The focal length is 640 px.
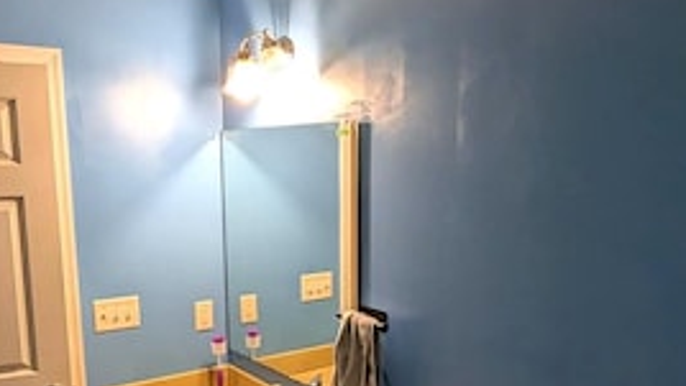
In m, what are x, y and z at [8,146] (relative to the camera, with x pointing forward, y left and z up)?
(2.22, 1.12, 0.14)

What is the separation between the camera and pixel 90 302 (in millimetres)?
2389

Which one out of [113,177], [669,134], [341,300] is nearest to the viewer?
[669,134]

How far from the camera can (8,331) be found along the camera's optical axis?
2.20 meters

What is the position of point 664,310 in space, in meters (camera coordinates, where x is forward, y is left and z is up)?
(1.20, -0.61, -0.23)

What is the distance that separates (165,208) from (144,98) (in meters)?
0.42

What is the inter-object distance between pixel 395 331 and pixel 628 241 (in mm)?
792

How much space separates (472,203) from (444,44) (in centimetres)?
40

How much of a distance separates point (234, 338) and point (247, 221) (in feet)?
1.69

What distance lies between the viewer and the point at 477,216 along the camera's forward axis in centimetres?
160

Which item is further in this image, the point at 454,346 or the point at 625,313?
the point at 454,346

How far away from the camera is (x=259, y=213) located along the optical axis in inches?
96.2

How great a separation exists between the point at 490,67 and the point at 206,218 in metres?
1.46

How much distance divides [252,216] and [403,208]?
33.2 inches

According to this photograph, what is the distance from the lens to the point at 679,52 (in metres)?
1.19

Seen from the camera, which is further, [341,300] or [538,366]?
[341,300]

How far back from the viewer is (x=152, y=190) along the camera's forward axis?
8.24 feet

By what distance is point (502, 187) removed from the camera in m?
1.53

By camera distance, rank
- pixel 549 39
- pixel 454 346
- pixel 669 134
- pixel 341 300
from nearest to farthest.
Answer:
pixel 669 134, pixel 549 39, pixel 454 346, pixel 341 300

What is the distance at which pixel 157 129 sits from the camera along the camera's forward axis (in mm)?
2515

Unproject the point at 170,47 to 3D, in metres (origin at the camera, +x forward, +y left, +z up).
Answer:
(2.53, 0.65, 0.53)

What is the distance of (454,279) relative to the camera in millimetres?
1665
